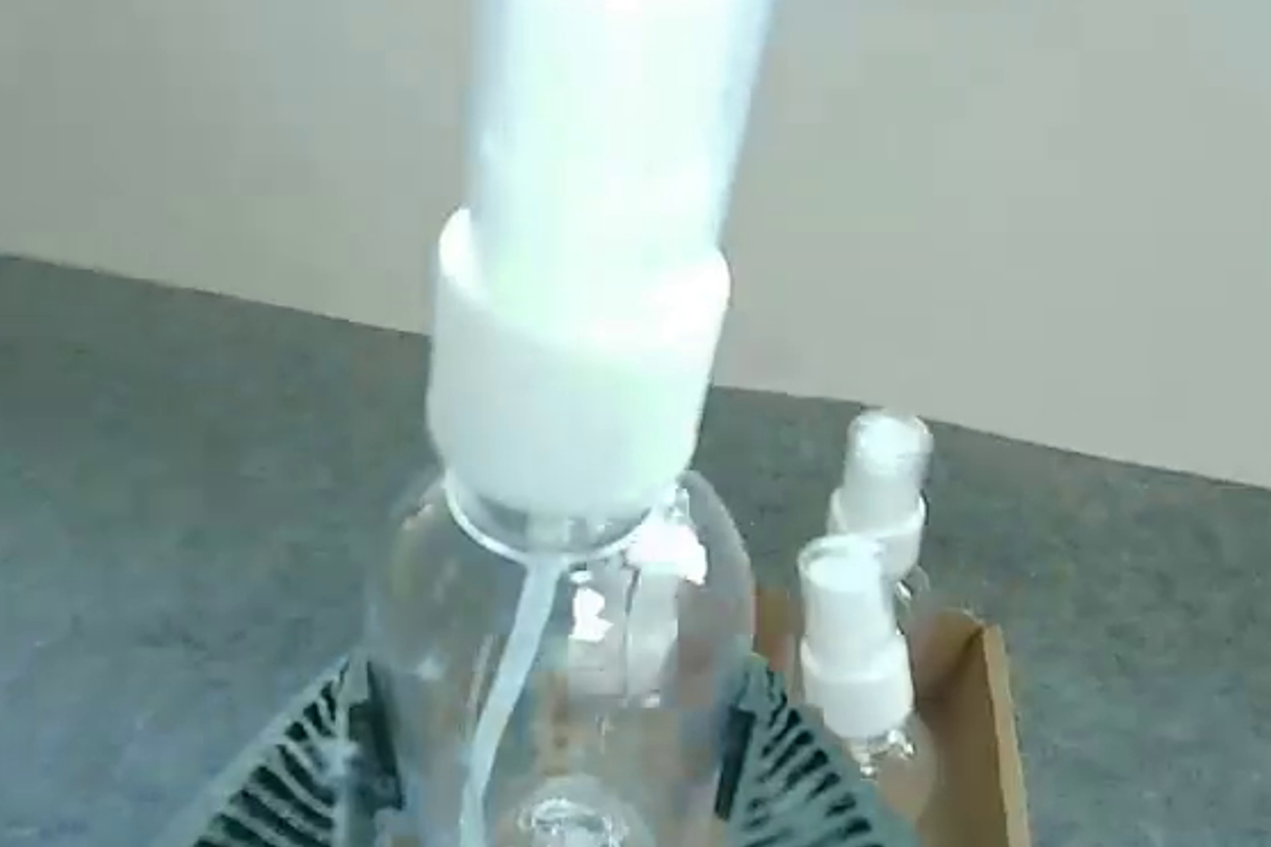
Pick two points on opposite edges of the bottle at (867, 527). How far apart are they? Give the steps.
Physical size ≈ 2.2 cm
Edges: (829, 527), (922, 528)
Size in the image = √((922 - 829)² + (528 - 527)²) = 93 px
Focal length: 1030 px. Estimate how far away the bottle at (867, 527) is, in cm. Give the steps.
Distance from the camera = focal length × physical size / size in the image = 1030 × 2.2 / 93 = 24.4 cm
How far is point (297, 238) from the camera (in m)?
0.514
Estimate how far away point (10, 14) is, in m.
0.487
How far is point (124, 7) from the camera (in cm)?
46.1
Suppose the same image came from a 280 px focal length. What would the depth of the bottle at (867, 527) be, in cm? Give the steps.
Distance from the camera = focal length × physical size / size in the image = 280 × 2.2 / 93 = 6.6 cm
